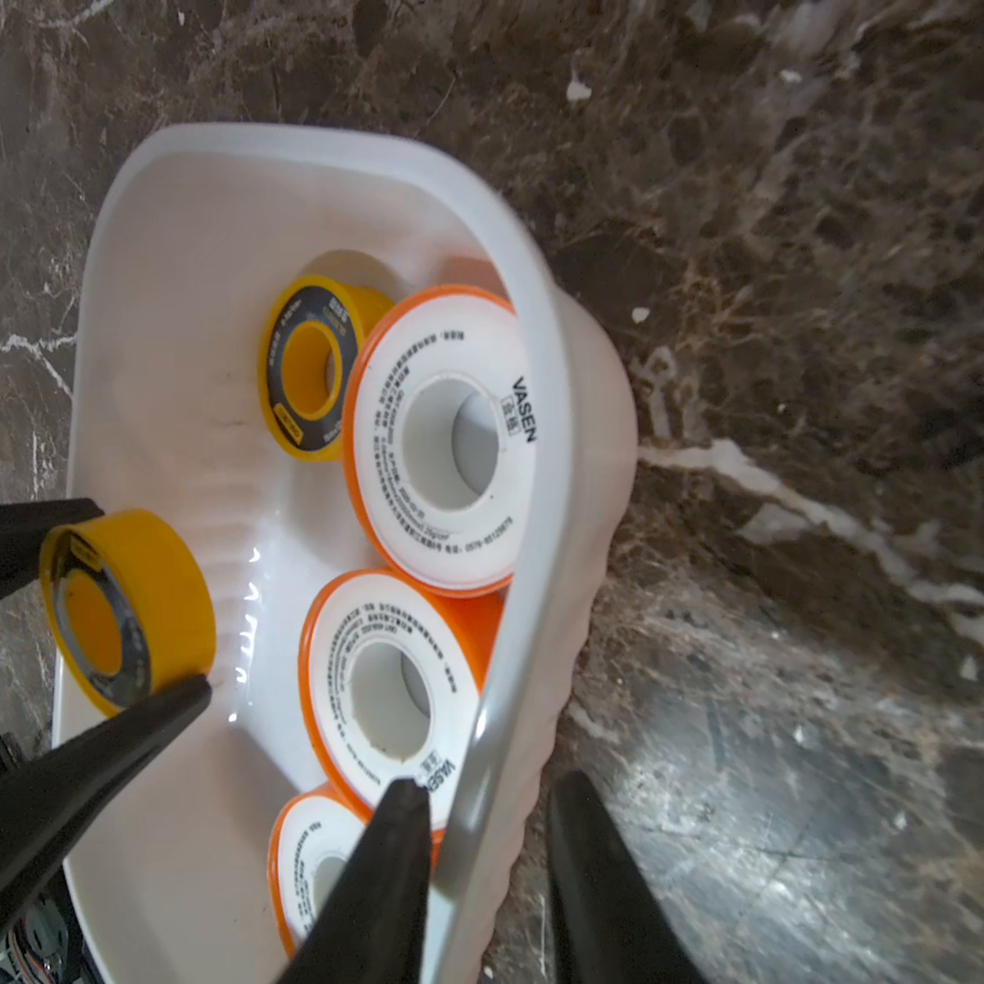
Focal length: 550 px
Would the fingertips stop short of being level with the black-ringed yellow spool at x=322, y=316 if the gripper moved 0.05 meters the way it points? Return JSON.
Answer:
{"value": true}
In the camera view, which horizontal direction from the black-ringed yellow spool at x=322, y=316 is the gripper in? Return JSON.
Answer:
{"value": "right"}
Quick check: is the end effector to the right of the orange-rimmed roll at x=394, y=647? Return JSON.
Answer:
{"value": true}
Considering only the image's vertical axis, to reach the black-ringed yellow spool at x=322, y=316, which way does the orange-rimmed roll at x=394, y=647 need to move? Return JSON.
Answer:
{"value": "up"}
